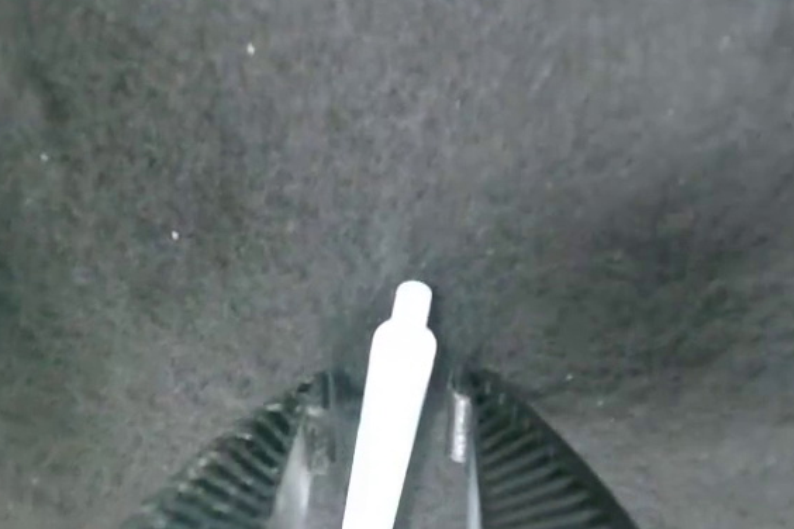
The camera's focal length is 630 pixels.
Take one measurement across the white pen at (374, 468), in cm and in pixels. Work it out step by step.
Real span ≈ 1.1 cm
Opposite edges: (352, 464), (404, 474)
Apparent span = sqrt((404 - 352)^2 + (474 - 464)^2) = 53 px
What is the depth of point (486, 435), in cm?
10.7
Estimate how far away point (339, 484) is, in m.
0.141
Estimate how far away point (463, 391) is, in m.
0.118
